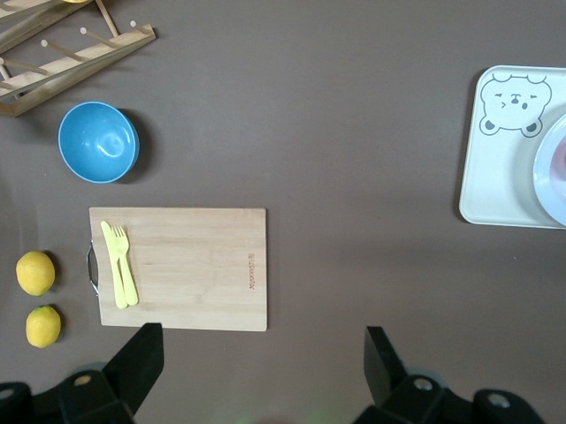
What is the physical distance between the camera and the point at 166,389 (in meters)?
0.706

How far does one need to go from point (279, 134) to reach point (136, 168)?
271 millimetres

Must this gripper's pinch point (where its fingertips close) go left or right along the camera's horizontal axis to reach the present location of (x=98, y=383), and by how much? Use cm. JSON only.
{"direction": "left", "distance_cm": 4.7}

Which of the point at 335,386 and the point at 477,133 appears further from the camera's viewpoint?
the point at 335,386

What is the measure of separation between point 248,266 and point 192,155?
228 millimetres

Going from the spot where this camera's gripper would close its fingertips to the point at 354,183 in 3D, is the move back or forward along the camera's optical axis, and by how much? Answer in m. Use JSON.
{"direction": "forward", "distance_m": 0.450}

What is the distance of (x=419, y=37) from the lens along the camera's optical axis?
1.860 feet

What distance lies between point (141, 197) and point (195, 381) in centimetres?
38.8

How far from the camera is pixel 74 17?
0.589 m

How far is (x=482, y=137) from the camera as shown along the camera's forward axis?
588 mm

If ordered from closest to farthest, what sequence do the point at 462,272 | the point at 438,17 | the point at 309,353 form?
the point at 438,17 < the point at 462,272 < the point at 309,353

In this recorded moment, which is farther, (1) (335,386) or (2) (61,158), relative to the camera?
(1) (335,386)

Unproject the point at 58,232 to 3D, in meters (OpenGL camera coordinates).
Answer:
(-0.440, -0.033, -0.658)

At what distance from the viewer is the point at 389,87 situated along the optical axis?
58.3 cm

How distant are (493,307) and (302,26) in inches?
24.18

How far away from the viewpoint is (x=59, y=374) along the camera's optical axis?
71.3 centimetres

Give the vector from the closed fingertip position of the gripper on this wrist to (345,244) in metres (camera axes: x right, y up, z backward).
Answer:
(0.120, 0.010, -0.469)

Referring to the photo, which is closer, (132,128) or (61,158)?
(132,128)

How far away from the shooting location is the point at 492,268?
24.68 inches

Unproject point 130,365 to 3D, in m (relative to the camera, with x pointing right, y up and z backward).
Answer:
(-0.054, -0.052, -0.119)

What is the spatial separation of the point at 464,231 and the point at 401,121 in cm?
23.1

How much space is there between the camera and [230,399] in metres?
0.702

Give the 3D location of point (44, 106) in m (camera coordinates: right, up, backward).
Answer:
(-0.440, 0.200, -0.619)

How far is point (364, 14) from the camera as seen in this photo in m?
0.565

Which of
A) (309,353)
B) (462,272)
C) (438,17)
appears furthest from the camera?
(309,353)

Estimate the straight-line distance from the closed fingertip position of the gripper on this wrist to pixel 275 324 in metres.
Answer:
0.526
